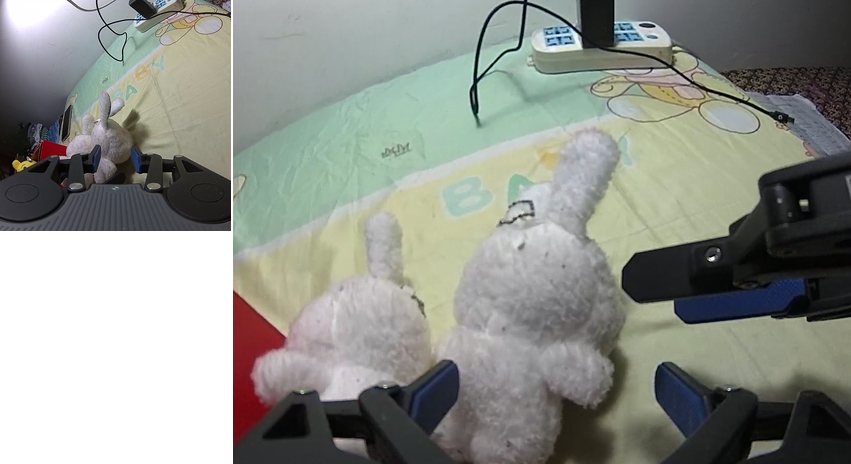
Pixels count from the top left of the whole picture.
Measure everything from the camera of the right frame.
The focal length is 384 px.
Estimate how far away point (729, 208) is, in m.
0.268
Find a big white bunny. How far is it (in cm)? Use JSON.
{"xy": [533, 313], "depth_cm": 15.4}
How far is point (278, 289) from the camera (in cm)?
24.4
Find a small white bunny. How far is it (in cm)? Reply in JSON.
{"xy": [364, 323], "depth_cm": 14.8}
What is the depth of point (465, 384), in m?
0.153
